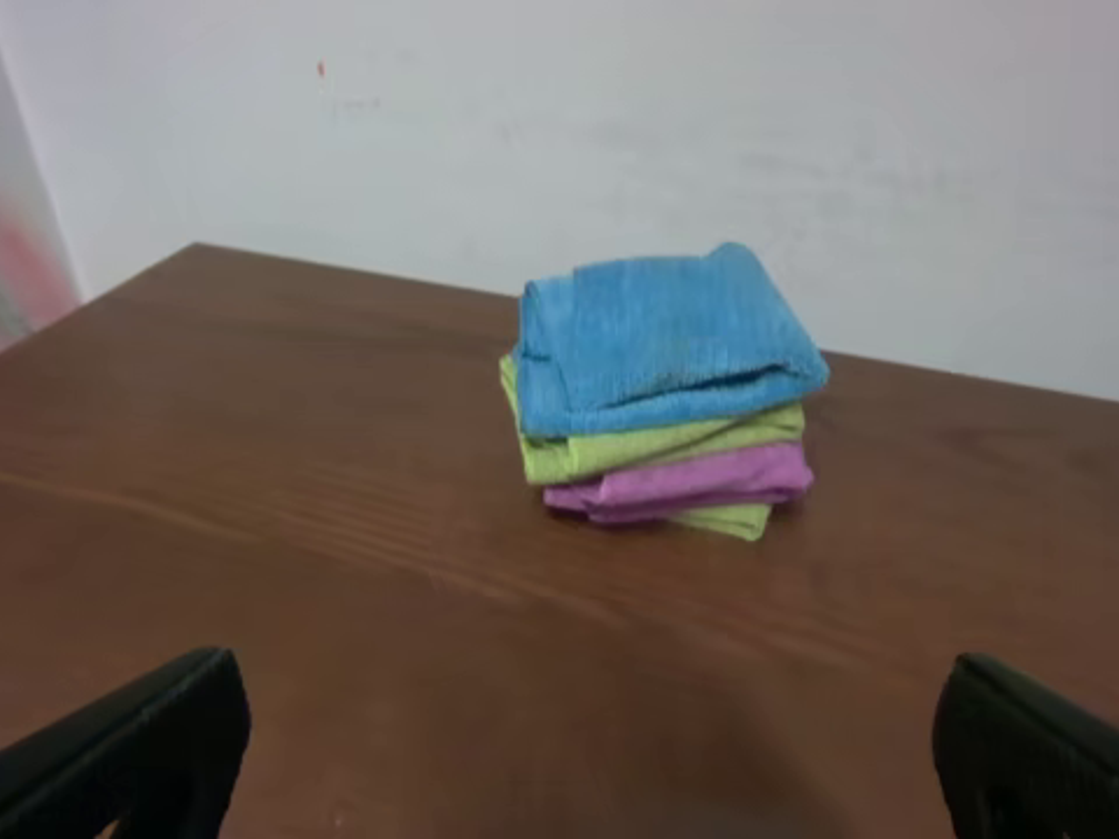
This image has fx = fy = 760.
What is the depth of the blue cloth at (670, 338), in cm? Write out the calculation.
Actual size ≈ 15.6 cm
Endpoints: (516, 360), (796, 321)
Apparent size = √((796 − 516)² + (360 − 321)²) = 283 px
Depth = focal length × actual size ÷ apparent size = 760 × 15.6 ÷ 283 = 41.9 cm
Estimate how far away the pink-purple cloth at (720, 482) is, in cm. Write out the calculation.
Actual size ≈ 14.4 cm
Endpoints: (565, 510), (808, 467)
Apparent size = √((808 − 565)² + (510 − 467)²) = 247 px
Depth = focal length × actual size ÷ apparent size = 760 × 14.4 ÷ 247 = 44.3 cm
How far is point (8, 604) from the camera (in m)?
0.390
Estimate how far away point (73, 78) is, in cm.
75.1
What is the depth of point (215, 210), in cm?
78.9
